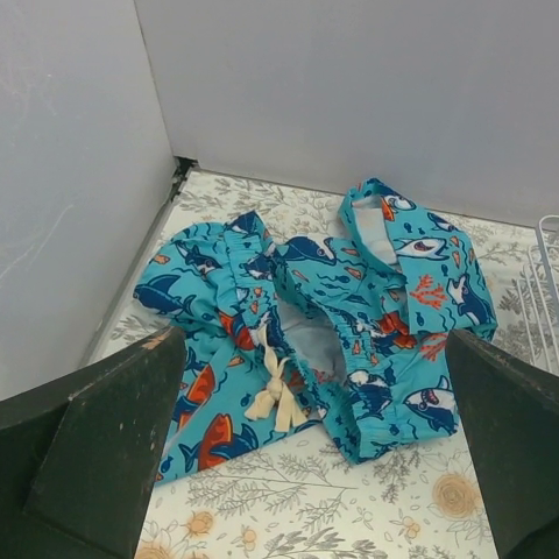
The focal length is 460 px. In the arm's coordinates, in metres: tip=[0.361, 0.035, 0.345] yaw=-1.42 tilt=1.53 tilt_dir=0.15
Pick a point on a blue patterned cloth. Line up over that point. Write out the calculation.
Blue patterned cloth: at (360, 309)
Where the gripper would land: (285, 522)
Error right in the picture: about 0.070 m
Error up in the picture: about 0.205 m
Picture right, in the arm's axes = (cos(yaw), sin(yaw)) = (cos(-1.42), sin(-1.42)) = (0.150, -0.989)
Picture up, in the arm's axes = (-sin(yaw), cos(yaw)) = (0.989, 0.150)
Move = error right * picture right + error up * picture up = 0.070 * (0.150, -0.989) + 0.205 * (0.989, 0.150) = (0.213, -0.038) m
Goal = tip + move = (0.361, 0.035) + (0.213, -0.038) = (0.574, -0.003) m
Length of the move = sqrt(0.213^2 + (-0.038)^2) = 0.216 m
Lined up before moving (within 0.02 m)? 0.216 >= 0.02, so no
